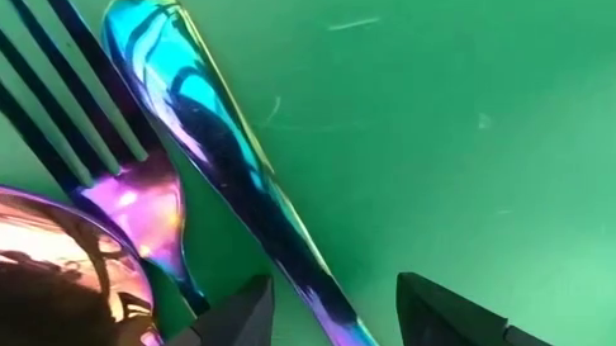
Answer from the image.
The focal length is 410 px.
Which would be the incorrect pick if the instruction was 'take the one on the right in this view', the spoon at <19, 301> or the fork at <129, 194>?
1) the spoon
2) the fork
1)
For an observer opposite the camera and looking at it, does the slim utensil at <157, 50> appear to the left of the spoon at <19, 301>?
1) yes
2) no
1)
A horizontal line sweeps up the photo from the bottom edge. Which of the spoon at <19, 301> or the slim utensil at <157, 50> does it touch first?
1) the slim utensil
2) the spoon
2)
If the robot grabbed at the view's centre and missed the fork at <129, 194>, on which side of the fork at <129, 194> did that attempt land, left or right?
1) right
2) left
1)
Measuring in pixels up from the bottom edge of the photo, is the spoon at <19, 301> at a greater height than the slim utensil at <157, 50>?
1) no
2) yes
1)
